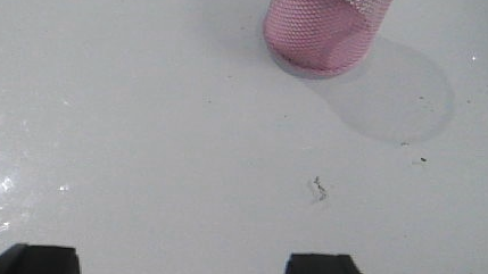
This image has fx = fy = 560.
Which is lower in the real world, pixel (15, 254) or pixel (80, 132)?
pixel (80, 132)

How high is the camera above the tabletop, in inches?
12.6

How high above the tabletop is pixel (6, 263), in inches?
8.6

